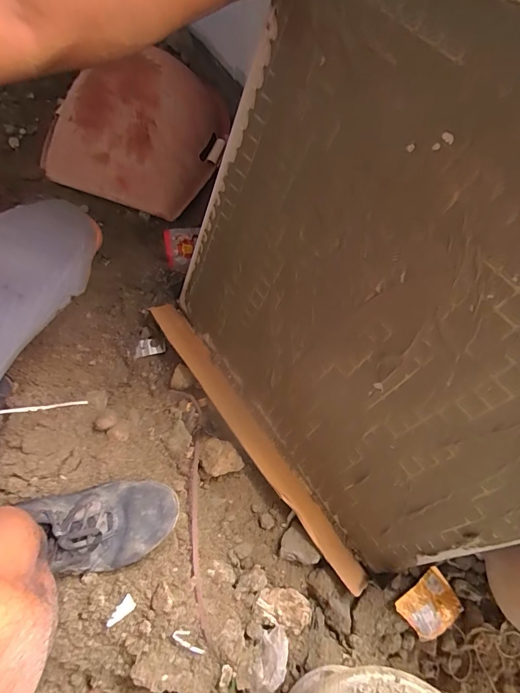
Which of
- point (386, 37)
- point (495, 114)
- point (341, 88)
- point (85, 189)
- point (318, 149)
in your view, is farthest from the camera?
point (85, 189)

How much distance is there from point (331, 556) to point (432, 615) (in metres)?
0.158

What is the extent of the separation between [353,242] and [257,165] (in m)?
0.176

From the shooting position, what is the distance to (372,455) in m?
0.500

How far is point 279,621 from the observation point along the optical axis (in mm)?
527

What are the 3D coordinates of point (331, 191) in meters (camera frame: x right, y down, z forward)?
(0.083, -0.180, 0.423)

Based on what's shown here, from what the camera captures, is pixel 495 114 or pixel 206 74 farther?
pixel 206 74

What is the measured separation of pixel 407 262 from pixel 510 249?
91mm

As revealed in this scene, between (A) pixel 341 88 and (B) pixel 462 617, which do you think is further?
(B) pixel 462 617

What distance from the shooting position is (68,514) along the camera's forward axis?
471mm

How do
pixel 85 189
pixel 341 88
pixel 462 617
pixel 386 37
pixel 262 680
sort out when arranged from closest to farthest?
pixel 386 37 < pixel 341 88 < pixel 262 680 < pixel 462 617 < pixel 85 189

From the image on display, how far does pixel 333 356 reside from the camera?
19.49 inches

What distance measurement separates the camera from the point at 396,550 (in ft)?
1.715

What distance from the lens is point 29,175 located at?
86.4 cm

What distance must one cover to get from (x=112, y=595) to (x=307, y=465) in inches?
12.88

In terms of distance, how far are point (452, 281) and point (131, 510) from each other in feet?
1.605

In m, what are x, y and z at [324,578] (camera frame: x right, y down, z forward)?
(0.099, 0.357, 0.559)

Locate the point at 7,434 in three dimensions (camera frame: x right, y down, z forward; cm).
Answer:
(-39.0, 13.6, 56.4)

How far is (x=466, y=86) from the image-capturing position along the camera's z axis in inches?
11.66

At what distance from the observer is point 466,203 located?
1.069 ft

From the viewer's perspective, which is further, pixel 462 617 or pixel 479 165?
pixel 462 617

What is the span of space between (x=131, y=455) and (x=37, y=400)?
0.193 metres

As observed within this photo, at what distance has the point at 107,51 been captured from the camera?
33.2cm
